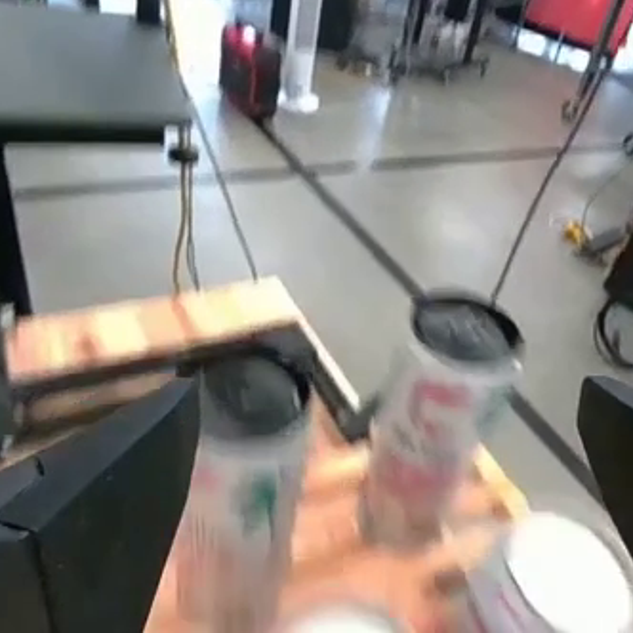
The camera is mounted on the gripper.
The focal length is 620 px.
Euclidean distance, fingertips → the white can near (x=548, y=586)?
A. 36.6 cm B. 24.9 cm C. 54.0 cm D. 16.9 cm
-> D
